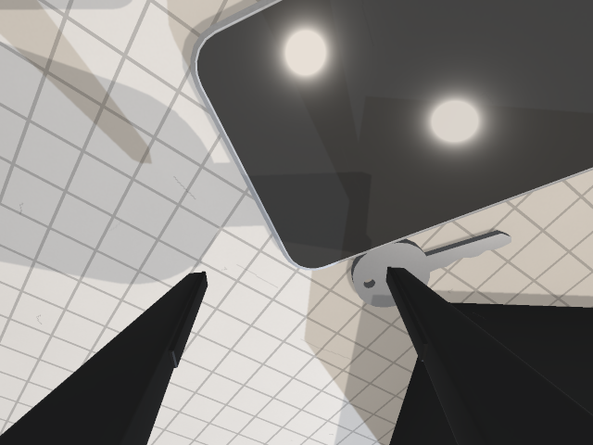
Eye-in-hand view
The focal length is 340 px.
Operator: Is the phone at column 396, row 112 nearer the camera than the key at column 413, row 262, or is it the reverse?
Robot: The phone.
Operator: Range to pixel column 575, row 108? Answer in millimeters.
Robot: About 89mm.
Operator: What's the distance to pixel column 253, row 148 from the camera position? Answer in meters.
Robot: About 0.090m.
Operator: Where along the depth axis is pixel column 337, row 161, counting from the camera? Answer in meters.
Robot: About 0.093m.
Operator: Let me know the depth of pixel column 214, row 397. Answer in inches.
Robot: About 5.7in.
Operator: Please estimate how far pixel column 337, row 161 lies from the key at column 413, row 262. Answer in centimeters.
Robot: About 4.7cm.
